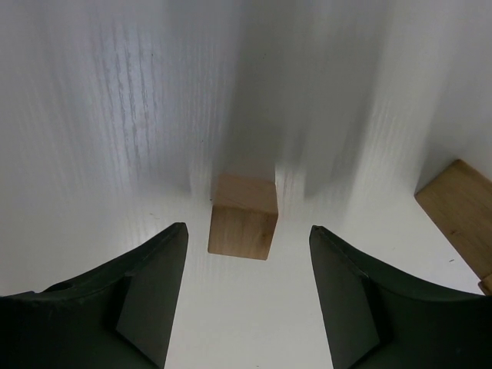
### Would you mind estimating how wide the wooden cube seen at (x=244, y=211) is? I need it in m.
0.029 m

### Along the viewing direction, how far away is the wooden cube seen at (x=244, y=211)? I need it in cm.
13.5 cm

